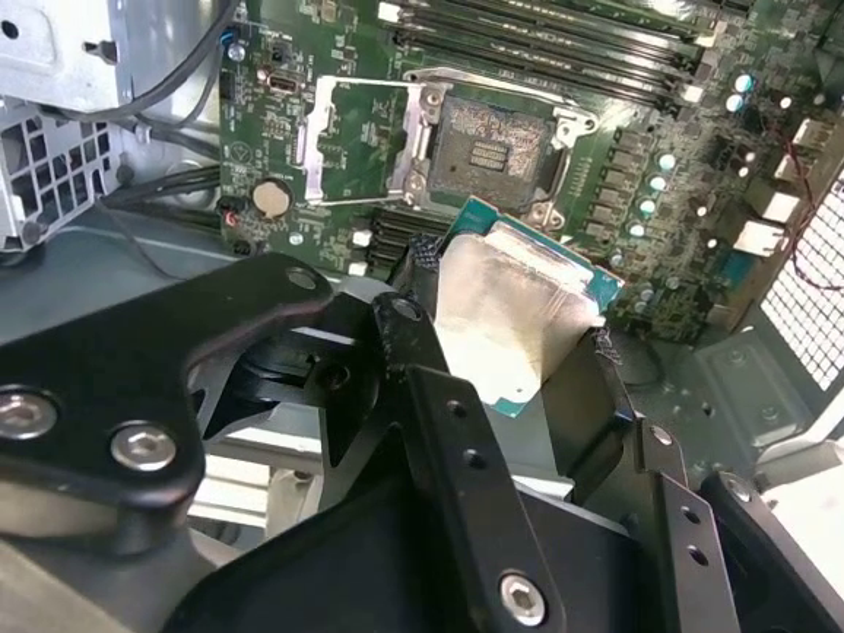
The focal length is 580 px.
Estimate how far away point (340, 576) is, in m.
0.063
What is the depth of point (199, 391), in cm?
8.3
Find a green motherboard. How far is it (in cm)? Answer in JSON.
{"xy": [618, 124], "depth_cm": 30.0}
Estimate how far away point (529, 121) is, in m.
0.298
